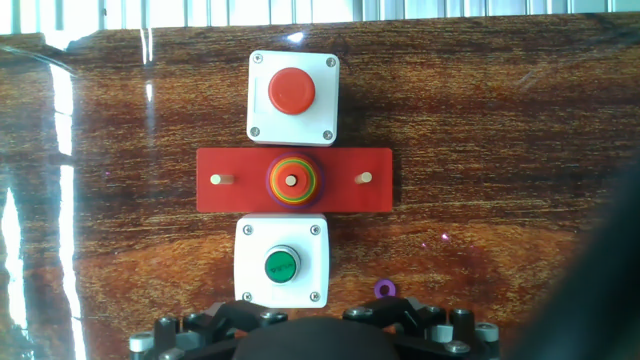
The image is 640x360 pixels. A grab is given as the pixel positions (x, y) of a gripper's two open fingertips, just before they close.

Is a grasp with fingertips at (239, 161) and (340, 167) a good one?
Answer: No

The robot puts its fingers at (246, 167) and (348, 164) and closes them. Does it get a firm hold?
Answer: No

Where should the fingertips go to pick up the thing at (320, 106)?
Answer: [[242, 100], [347, 107]]

